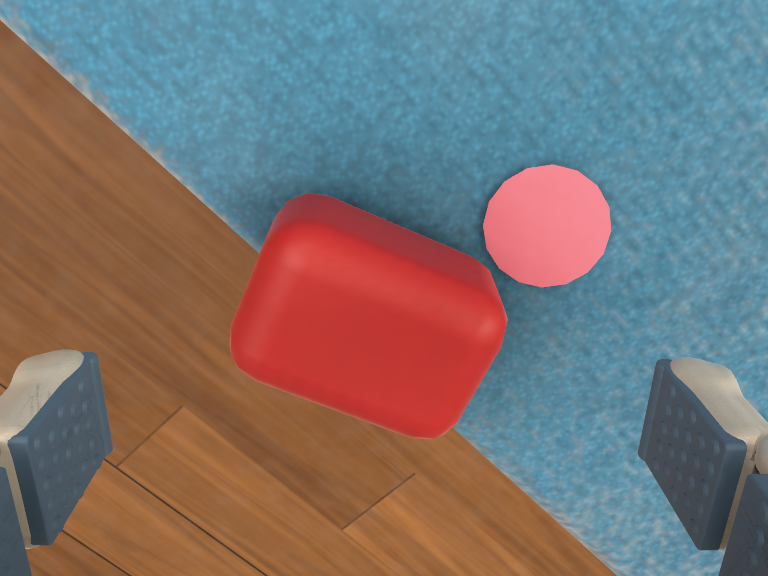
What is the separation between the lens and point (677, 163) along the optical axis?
20.6 centimetres

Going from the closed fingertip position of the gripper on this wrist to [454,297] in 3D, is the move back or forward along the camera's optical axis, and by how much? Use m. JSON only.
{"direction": "forward", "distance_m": 0.040}

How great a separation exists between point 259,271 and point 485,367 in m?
0.065

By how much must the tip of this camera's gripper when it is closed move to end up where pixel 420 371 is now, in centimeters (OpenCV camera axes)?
(1.1, -0.1, 4.4)

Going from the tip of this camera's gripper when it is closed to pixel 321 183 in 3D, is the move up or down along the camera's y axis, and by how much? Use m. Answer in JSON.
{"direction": "up", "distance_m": 0.054}

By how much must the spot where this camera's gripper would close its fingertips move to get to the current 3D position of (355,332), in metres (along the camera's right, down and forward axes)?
(-0.006, -0.011, 0.039)

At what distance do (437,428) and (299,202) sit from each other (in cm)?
7.3

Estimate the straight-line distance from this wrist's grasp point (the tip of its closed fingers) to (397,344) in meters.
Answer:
0.042

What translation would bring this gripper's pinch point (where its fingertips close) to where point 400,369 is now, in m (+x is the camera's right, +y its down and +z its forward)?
(0.005, -0.001, 0.044)

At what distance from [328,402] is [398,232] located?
0.167ft

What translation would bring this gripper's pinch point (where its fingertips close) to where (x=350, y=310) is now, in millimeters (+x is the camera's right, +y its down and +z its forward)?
(-7, -17, 37)

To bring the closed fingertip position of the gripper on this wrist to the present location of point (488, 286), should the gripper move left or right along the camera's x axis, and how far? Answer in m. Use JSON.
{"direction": "right", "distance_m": 0.030}

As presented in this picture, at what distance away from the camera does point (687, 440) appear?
0.120 meters

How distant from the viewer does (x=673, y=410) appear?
0.125 m

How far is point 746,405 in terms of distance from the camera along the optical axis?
0.393 ft

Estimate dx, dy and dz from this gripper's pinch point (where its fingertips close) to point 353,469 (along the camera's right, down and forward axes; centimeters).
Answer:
(-5.1, 29.1, 106.2)

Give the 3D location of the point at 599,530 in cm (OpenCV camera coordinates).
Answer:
(8.1, 9.2, 26.3)

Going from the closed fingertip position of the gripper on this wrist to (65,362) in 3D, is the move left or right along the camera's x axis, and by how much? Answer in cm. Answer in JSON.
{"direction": "left", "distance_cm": 5.6}

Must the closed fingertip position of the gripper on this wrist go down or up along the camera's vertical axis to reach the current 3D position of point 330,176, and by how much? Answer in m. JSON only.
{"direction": "up", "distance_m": 0.056}

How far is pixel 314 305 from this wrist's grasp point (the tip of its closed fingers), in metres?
0.043
